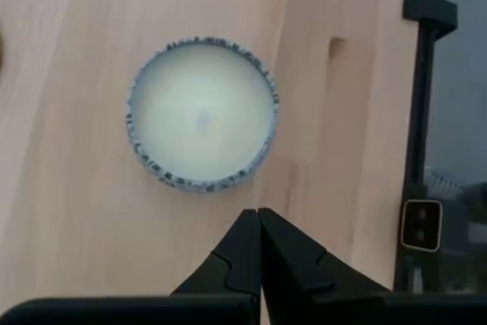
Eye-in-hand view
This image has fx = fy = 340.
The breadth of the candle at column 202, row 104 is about six centimetres.
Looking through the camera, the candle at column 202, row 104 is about fourteen centimetres away.
